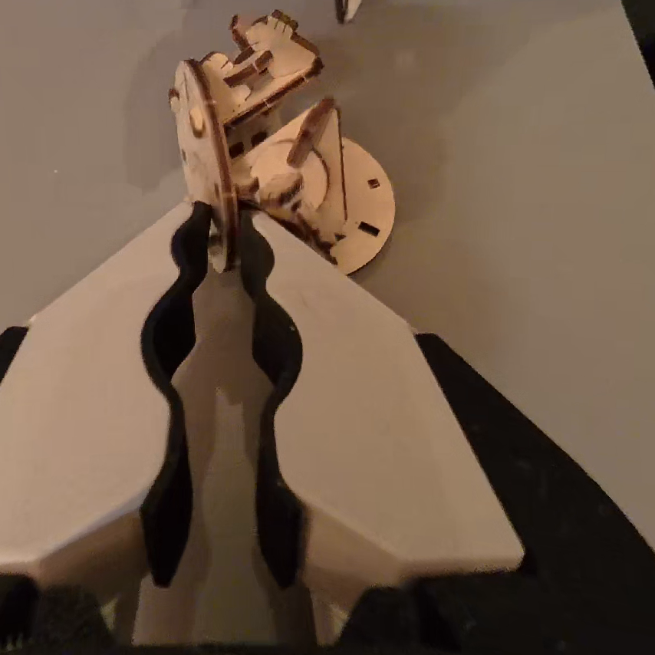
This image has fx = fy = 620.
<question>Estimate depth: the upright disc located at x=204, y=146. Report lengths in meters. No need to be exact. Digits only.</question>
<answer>0.13</answer>
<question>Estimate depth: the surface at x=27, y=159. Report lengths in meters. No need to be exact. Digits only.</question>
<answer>0.19</answer>
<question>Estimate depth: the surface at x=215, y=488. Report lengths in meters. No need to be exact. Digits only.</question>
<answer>0.16</answer>
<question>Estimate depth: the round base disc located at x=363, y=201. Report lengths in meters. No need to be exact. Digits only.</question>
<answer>0.19</answer>
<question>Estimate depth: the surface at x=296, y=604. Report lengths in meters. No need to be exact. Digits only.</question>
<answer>0.16</answer>
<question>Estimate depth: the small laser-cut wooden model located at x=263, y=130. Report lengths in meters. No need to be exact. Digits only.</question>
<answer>0.14</answer>
